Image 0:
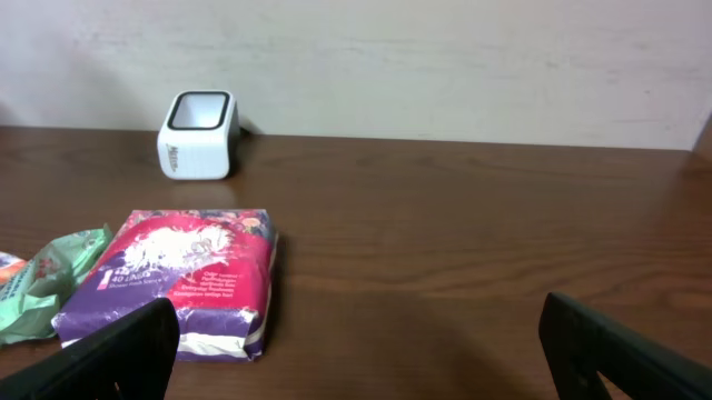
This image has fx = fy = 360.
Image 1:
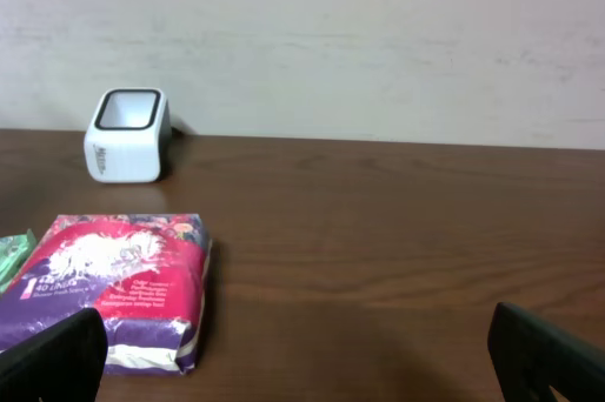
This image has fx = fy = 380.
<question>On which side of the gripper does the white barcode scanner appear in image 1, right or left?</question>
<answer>left</answer>
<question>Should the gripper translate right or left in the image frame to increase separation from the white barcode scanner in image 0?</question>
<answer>right</answer>
